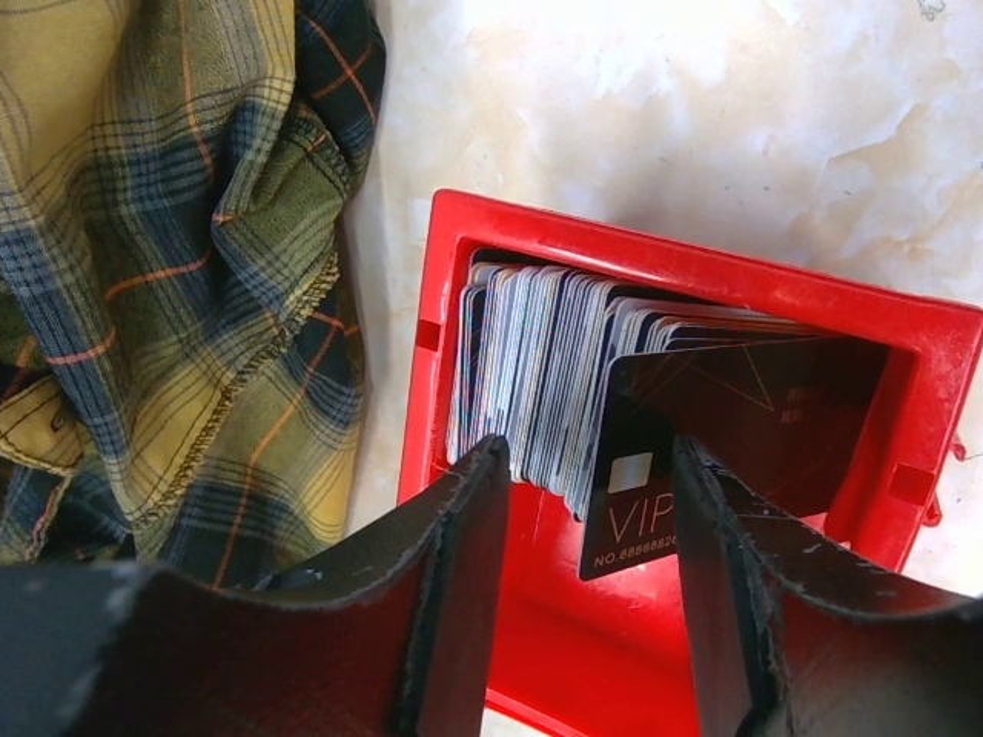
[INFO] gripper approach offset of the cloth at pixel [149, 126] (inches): 3.9
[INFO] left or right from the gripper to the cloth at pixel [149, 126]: left
